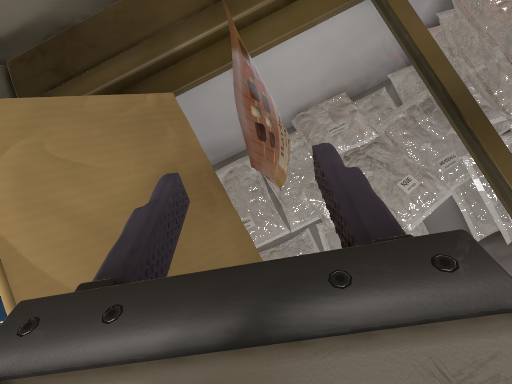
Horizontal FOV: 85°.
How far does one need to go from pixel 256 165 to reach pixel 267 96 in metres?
0.10

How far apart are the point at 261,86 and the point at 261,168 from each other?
89 mm

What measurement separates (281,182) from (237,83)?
0.502 ft

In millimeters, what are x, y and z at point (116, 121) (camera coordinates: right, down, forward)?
(-115, -58, 232)

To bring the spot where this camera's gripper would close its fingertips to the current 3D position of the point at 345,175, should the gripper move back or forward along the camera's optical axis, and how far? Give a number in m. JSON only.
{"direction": "back", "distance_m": 0.040}

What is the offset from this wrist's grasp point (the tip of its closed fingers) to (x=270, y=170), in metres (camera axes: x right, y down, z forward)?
(0.017, -0.009, 0.093)

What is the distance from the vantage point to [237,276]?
0.211ft

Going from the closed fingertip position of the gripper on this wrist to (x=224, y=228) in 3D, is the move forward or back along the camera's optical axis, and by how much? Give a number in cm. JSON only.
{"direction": "forward", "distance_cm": 8.5}

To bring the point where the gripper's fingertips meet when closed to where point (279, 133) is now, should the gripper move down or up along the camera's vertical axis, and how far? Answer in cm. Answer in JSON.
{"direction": "up", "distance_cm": 4.9}

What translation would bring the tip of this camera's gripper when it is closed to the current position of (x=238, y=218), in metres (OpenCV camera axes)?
(-0.011, 0.033, 0.097)

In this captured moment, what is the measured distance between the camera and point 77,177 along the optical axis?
7.77 inches

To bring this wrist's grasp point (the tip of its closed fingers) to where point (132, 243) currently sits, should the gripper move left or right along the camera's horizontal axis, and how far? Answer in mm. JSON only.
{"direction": "left", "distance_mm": 41}

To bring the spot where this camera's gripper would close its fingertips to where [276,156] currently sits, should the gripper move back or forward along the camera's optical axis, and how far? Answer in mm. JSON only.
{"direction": "forward", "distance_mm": 106}

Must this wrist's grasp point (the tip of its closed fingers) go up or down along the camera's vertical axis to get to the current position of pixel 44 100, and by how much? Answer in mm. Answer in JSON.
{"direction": "up", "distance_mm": 59}

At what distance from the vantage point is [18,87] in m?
0.41

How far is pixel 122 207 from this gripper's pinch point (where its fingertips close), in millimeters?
107

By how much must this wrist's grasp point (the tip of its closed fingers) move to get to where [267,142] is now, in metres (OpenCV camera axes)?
(0.014, -0.032, 0.084)

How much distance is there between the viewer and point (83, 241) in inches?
7.16

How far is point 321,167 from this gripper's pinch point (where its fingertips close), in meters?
0.04

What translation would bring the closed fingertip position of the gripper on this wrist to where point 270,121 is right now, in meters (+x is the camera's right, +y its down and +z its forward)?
(0.018, -0.055, 0.104)
